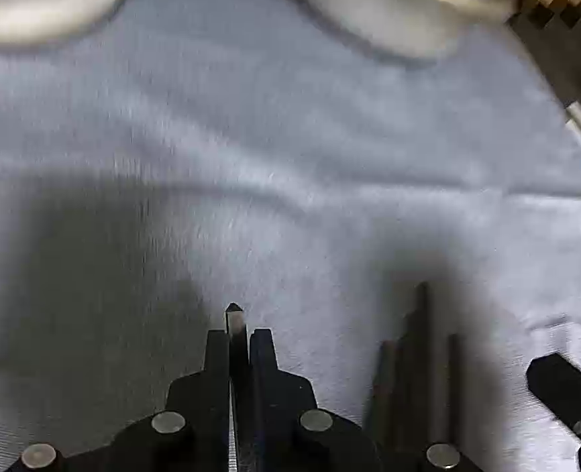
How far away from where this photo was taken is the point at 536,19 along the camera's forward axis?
7.577 feet

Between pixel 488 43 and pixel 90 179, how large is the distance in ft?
1.774

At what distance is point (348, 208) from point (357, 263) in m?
0.037

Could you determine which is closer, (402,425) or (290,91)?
(402,425)

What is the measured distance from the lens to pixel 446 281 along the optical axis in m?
0.259

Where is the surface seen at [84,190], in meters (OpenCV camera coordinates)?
(-0.111, -0.025, 0.203)

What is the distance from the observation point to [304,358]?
8.04 inches

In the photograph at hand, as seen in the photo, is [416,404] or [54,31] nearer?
[416,404]

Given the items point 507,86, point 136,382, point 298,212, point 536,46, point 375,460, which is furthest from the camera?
point 536,46

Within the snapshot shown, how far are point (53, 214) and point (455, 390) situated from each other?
0.253 metres

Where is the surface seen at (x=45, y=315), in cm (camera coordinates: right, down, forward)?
(-11.5, 3.8, 16.8)

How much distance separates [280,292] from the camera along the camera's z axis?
216mm

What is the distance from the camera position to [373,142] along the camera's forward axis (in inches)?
11.54

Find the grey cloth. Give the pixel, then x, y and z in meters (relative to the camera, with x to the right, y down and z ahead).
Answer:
(99, 192), at (-0.103, -0.024, 0.205)

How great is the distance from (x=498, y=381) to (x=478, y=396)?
0.022 meters

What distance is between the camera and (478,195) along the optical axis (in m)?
0.311

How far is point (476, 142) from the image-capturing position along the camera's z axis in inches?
13.62

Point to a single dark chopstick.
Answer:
(237, 321)

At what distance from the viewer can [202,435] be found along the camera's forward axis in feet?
0.232
